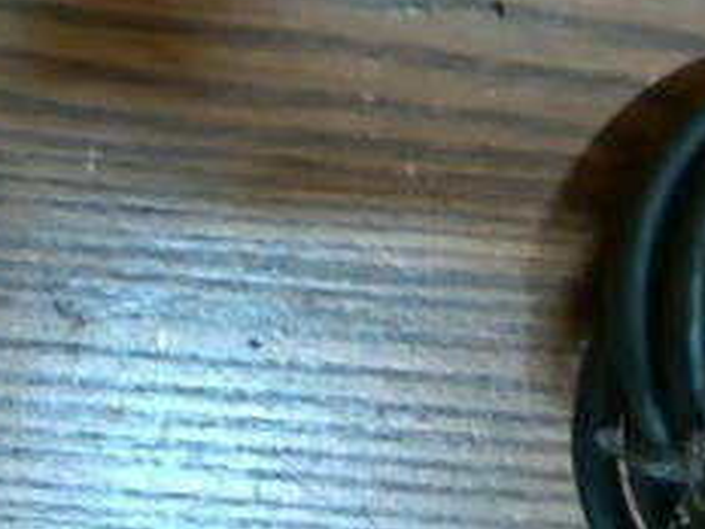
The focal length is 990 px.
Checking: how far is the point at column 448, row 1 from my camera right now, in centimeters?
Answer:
10.2 cm.
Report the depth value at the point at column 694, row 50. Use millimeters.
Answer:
About 108 mm from the camera.
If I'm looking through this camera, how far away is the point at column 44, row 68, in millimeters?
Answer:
The depth is 99 mm.
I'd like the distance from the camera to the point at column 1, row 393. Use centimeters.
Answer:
Roughly 11.4 cm from the viewpoint.
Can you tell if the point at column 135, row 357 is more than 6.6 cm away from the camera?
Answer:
Yes.
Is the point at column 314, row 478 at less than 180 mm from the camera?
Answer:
Yes.
